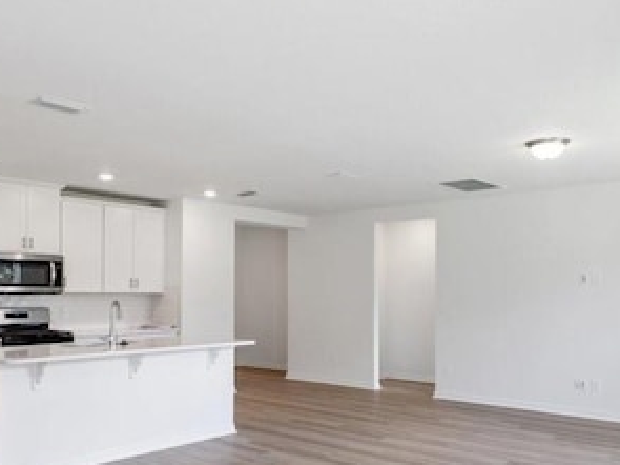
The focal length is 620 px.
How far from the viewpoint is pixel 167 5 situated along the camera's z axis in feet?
8.59

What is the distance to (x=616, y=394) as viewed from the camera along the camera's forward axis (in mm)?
6263

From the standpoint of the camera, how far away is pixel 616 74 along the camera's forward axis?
3389mm

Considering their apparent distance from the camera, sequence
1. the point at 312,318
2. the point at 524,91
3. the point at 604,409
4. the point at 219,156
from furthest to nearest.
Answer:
the point at 312,318, the point at 604,409, the point at 219,156, the point at 524,91

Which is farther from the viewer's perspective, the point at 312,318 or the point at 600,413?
the point at 312,318

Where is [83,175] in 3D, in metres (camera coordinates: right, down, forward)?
(-2.29, -0.55, 6.26)

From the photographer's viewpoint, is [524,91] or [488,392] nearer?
[524,91]

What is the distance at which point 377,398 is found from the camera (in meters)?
7.59

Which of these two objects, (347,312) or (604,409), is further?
(347,312)

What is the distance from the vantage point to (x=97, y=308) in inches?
288

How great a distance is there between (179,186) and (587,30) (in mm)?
4800

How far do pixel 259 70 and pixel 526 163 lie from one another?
3133mm

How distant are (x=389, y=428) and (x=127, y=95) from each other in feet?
13.0

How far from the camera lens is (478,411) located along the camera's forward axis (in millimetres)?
6769

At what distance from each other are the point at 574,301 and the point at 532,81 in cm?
390

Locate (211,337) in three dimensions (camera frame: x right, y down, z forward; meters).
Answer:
(-1.25, 1.34, 7.67)

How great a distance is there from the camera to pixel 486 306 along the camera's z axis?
7322 mm

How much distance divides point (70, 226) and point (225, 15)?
4.72 meters

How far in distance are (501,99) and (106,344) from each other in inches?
142

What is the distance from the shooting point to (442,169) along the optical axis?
586cm

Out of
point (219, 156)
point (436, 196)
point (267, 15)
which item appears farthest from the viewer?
point (436, 196)

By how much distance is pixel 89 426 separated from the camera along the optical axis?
15.0 ft

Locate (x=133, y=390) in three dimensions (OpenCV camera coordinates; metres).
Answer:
(-1.44, 1.29, 4.90)
